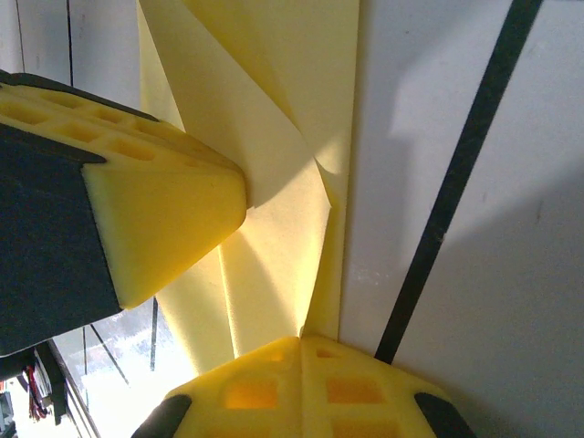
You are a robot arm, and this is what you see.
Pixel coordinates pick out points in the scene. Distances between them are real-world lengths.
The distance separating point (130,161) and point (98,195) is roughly 1.0 cm.
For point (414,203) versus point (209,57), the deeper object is point (209,57).
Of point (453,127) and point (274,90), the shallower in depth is point (453,127).
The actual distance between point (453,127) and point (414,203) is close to 1.5 cm.
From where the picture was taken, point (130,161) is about 7.6 cm away.
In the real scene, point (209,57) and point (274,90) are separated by 2.7 cm, point to point.
